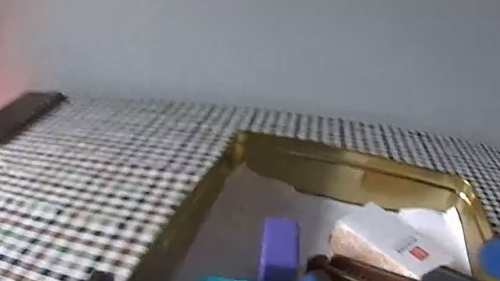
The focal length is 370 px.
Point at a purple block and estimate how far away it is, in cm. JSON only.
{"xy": [280, 235], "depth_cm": 19.6}
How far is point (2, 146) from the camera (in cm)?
38.1
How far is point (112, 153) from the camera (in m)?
0.368
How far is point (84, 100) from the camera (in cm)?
50.5
